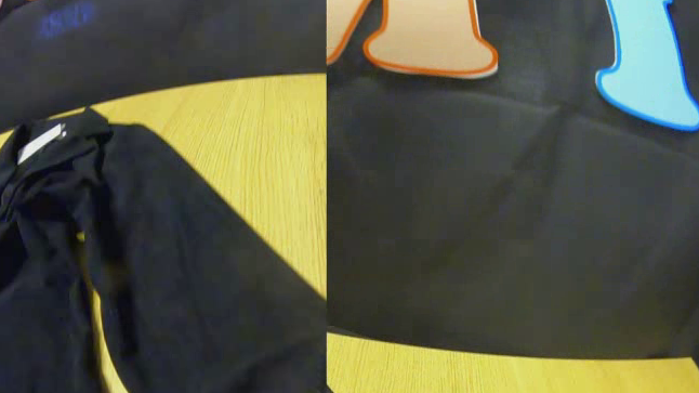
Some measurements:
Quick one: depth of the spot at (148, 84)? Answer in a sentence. The depth of the spot at (148, 84) is 15.3 inches.
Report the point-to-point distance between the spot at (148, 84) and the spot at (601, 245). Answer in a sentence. The distance from the spot at (148, 84) to the spot at (601, 245) is 22.5 inches.
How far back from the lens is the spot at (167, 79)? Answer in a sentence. The depth of the spot at (167, 79) is 15.5 inches.
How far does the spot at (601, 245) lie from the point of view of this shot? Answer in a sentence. The distance between the camera and the spot at (601, 245) comes out to 12.7 inches.
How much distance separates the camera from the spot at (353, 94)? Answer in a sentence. From where the picture was taken, the spot at (353, 94) is about 15.8 inches away.
